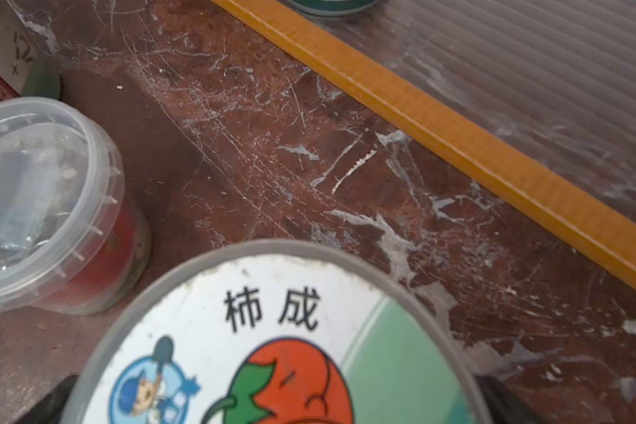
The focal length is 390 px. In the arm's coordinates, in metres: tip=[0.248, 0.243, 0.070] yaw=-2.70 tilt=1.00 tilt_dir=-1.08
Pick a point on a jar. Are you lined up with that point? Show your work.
Jar: pixel (394, 360)
Going straight down, the gripper lands at: (280, 391)
Error right in the image: about 0.024 m
Error up in the image: about 0.004 m
Image right, in the arm's axes = (cos(yaw), sin(yaw)) = (cos(-2.70), sin(-2.70)) = (-0.904, -0.427)
Image up, in the arm's axes = (-sin(yaw), cos(yaw)) = (0.427, -0.904)
Move = error right * image right + error up * image up = 0.024 * (-0.904, -0.427) + 0.004 * (0.427, -0.904) = (-0.020, -0.014) m
New position = tip + move = (0.248, 0.243) + (-0.020, -0.014) = (0.228, 0.229) m
Distance to move = sqrt((-0.020)^2 + (-0.014)^2) = 0.024 m
Lined up (within 0.02 m)? 0.024 >= 0.02, so no
